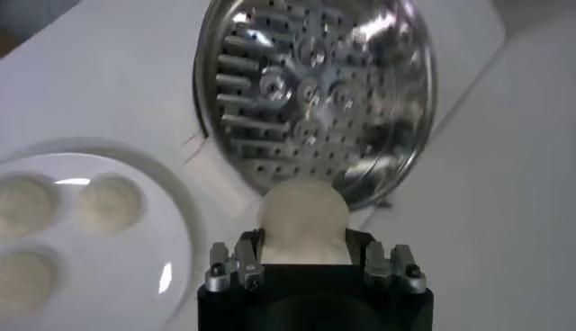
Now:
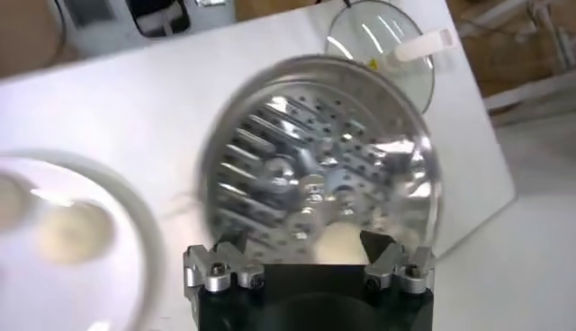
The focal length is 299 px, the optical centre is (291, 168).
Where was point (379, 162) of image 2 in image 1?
[365, 45]
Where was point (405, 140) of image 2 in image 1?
[387, 12]
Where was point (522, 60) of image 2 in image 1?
out of view
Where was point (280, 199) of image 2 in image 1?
[281, 113]
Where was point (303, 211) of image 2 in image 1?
[307, 118]
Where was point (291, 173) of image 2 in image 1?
[283, 84]
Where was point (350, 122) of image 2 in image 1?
[326, 12]
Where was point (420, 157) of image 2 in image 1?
[406, 25]
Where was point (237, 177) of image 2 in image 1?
[235, 105]
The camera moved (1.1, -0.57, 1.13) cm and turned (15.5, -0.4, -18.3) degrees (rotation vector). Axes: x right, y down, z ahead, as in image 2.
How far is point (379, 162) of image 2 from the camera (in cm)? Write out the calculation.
In image 1: (365, 45)
Lens distortion: small
With the camera's turn undone = (365, 45) rotated by (-15.5, 0.4, 18.3) degrees = (383, 158)
Disparity in x = 383 - 379 = 4 px, too small to triangulate
Depth ~ 43.0 cm
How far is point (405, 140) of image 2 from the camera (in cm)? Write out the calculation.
In image 1: (387, 12)
Lens distortion: small
With the camera's turn undone = (387, 12) rotated by (-15.5, 0.4, 18.3) degrees = (410, 137)
Disparity in x = 410 - 405 = 5 px, too small to triangulate
Depth ~ 40.9 cm
